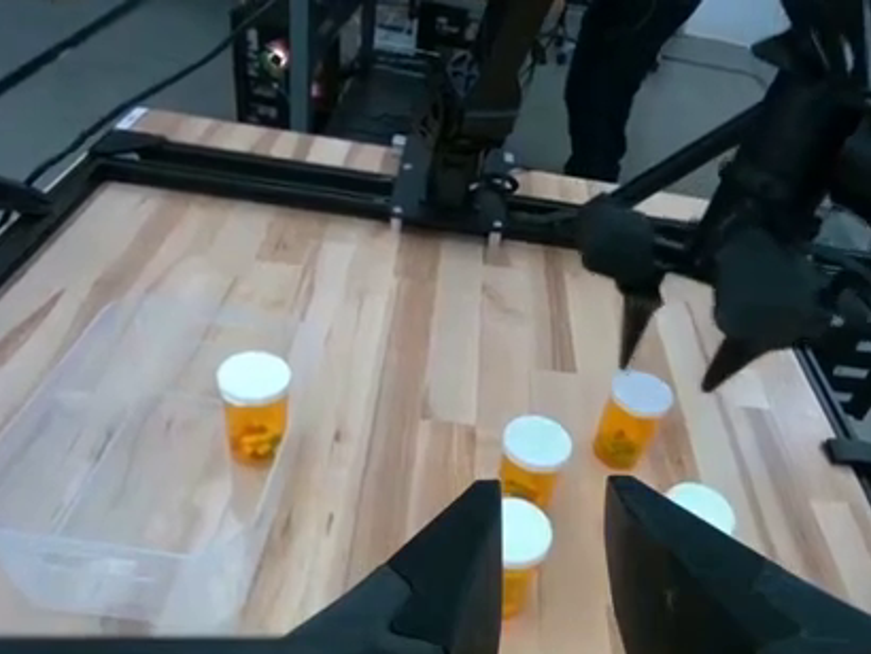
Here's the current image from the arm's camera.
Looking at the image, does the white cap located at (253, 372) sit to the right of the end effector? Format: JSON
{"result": false}
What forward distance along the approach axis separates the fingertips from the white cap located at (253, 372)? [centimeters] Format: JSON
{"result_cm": 32.1}
